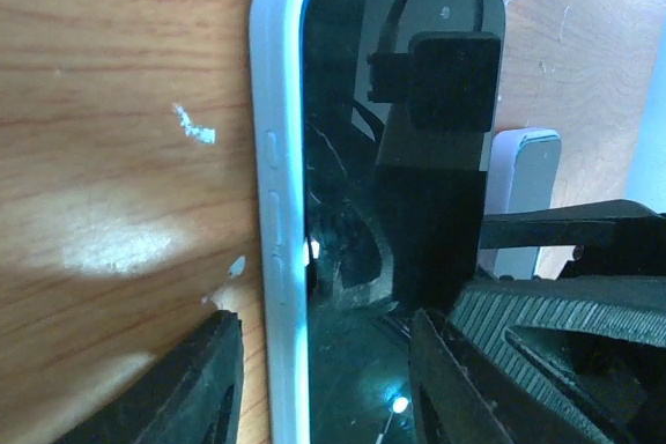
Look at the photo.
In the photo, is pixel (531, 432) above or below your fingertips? Below.
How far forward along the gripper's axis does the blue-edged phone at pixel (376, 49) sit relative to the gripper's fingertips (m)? 0.022 m.
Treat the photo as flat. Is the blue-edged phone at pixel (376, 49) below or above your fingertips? Above.
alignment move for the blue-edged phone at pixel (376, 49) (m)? Right 0.010 m, up 0.056 m.
